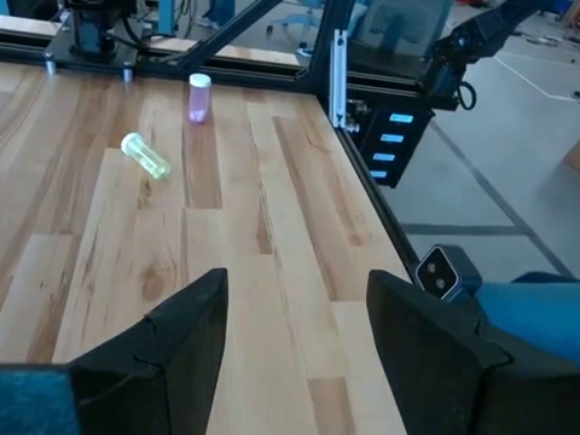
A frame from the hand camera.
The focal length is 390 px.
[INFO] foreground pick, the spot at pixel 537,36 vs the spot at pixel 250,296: the spot at pixel 250,296
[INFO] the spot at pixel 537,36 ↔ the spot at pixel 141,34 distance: 5851 mm
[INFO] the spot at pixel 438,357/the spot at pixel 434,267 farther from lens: the spot at pixel 434,267
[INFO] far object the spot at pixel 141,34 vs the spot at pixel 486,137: the spot at pixel 486,137
